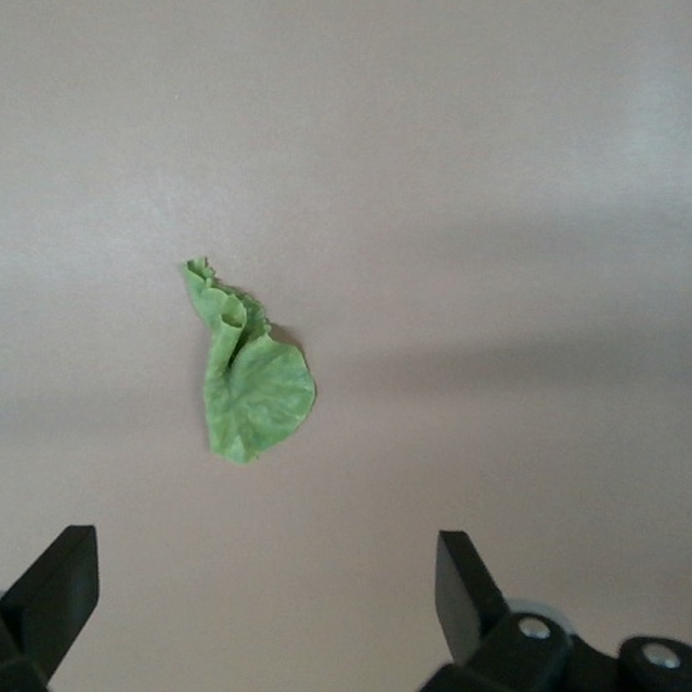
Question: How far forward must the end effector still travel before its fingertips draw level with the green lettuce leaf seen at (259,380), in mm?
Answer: 251 mm forward.

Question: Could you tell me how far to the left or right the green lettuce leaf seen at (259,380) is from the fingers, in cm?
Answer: Around 2.3 cm to the left.

